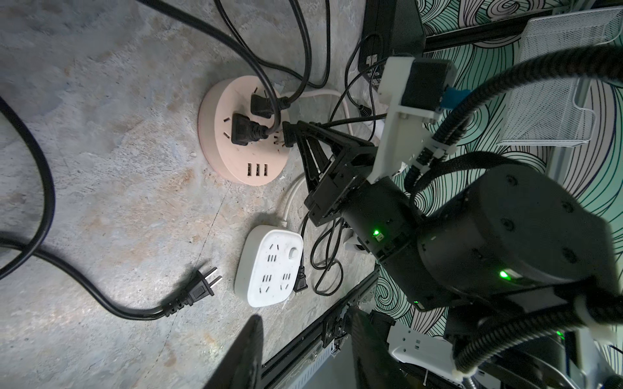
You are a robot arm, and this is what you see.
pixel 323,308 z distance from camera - 49.9 cm.
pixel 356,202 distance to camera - 19.0 cm.
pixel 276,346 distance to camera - 37.6 cm.
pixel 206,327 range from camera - 25.7 cm.
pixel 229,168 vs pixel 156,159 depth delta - 2.9 cm.
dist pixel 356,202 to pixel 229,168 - 12.9 cm.
